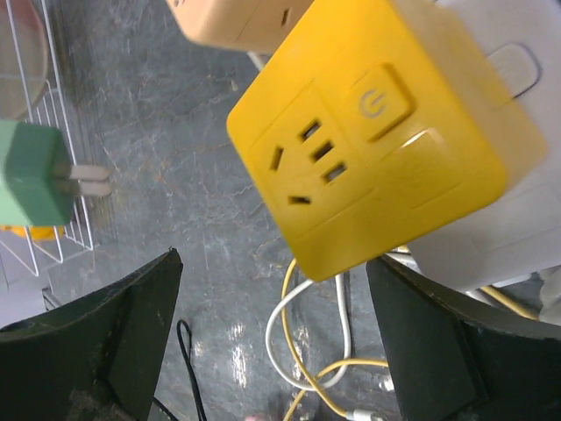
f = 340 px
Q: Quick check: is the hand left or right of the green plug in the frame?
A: right
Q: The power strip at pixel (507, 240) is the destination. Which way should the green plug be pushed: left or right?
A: right
